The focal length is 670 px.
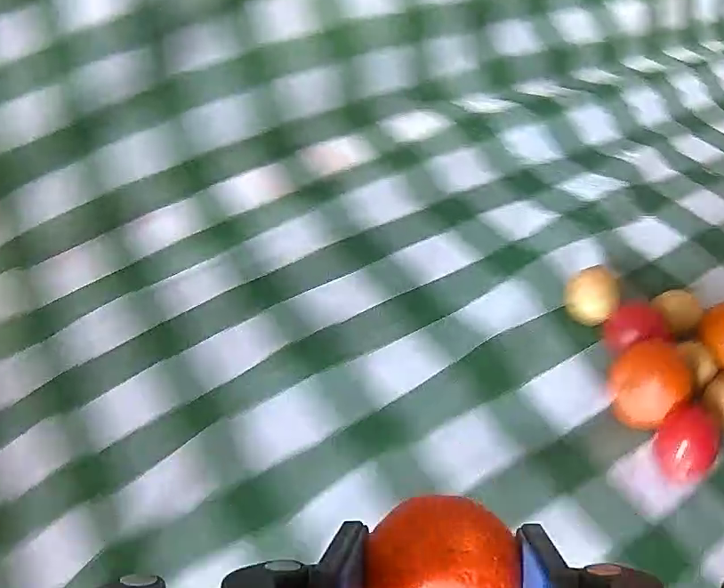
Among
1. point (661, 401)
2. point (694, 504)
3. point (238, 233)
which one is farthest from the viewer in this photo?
point (238, 233)

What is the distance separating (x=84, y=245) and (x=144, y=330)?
0.290ft

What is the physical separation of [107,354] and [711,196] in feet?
1.211

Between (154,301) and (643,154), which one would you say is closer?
(154,301)

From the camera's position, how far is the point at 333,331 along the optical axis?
1.037ft

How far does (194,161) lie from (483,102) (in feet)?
0.668

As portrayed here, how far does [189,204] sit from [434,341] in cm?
18.4

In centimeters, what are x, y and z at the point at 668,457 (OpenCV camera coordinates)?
(12.2, 6.4, 23.9)

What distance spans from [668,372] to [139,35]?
35.0cm

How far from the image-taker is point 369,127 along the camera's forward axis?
43.8 centimetres

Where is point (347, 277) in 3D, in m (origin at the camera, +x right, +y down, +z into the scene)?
(-0.008, -0.009, 0.345)

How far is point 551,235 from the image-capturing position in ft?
1.167

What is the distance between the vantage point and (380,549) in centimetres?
12.8

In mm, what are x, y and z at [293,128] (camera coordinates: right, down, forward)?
(-47, -109, 427)

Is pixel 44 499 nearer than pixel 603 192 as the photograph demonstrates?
Yes

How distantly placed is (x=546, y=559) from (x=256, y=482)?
6.49 inches

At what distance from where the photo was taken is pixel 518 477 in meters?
0.247

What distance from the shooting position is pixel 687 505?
230 mm

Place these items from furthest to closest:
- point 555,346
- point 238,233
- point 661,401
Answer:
point 238,233
point 555,346
point 661,401

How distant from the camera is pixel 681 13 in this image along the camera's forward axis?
523mm

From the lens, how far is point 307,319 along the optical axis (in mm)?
323

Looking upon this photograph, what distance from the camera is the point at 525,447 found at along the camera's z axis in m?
0.258

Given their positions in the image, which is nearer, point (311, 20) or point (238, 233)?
point (238, 233)
